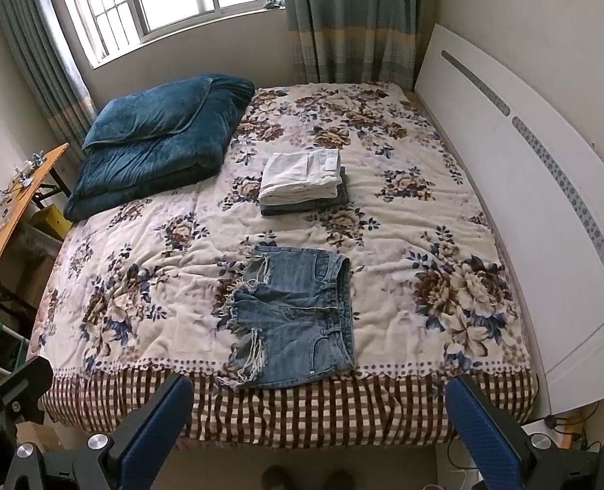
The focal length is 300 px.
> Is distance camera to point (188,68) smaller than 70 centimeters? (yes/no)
no
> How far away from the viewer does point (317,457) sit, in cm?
97.0
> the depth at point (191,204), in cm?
115.4
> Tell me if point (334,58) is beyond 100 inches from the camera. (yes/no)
no
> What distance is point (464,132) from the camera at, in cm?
116.8
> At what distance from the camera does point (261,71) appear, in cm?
181.3
